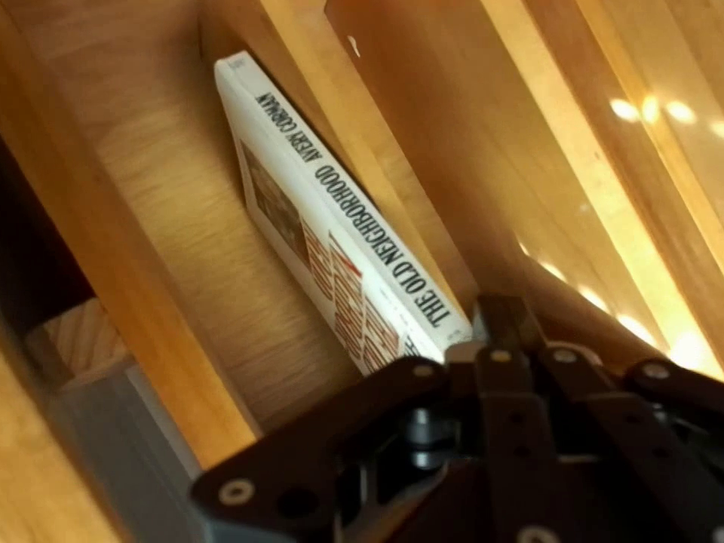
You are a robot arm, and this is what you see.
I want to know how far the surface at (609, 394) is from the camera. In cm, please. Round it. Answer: 10 cm
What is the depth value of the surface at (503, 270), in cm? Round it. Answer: 32 cm
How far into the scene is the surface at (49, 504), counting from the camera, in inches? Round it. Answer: 5 in
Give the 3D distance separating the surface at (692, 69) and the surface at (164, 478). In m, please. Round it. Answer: 0.38 m
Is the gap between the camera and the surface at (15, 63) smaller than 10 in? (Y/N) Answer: Y
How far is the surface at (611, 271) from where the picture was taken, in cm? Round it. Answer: 24 cm
